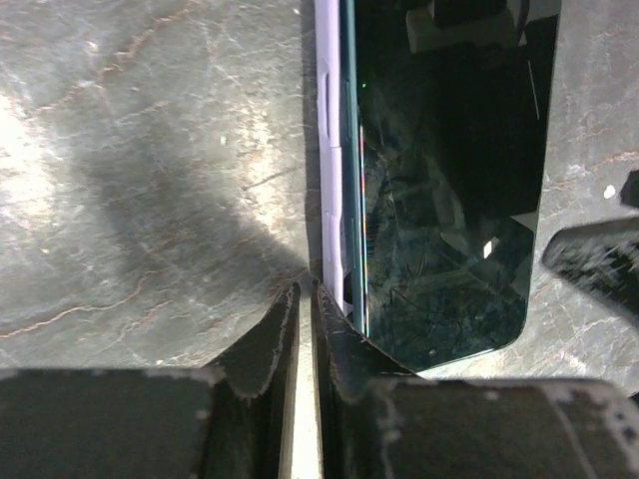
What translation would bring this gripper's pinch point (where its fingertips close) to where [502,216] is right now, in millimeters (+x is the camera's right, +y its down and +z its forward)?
(69, -27, 2)

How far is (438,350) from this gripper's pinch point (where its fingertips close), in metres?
0.05

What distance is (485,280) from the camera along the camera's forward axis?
15.6 cm

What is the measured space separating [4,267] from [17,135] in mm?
36

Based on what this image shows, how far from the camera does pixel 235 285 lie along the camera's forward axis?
0.14 metres

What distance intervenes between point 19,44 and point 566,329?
0.26 metres

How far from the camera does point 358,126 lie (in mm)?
124

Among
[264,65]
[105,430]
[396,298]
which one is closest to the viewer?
[105,430]

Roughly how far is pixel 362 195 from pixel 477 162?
0.04 meters

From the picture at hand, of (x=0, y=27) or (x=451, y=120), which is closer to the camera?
(x=0, y=27)

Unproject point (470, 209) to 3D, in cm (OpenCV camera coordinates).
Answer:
(5.0, -1.0, 14.5)

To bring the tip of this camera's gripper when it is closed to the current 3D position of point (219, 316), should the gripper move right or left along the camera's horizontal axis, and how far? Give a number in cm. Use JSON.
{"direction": "left", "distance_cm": 2.9}

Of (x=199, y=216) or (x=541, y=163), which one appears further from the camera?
(x=541, y=163)

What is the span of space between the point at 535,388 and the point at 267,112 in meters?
0.11

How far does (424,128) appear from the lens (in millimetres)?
131

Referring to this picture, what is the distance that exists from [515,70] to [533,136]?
0.02m

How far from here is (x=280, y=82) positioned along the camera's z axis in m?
0.13

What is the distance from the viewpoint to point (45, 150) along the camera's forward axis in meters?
0.11

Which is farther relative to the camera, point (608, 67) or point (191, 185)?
point (608, 67)

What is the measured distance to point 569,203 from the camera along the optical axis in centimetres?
19.6

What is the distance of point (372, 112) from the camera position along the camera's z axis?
0.12 meters

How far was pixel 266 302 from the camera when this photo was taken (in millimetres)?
149

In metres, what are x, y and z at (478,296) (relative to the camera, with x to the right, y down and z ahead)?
(0.058, 0.021, 0.157)

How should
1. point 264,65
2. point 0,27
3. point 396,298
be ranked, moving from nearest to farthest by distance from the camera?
point 0,27 < point 264,65 < point 396,298

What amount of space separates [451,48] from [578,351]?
0.19 m

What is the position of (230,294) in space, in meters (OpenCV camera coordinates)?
(-0.030, 0.018, 0.143)

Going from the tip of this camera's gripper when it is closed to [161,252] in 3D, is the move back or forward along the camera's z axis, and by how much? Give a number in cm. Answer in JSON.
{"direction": "back", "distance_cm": 2.0}
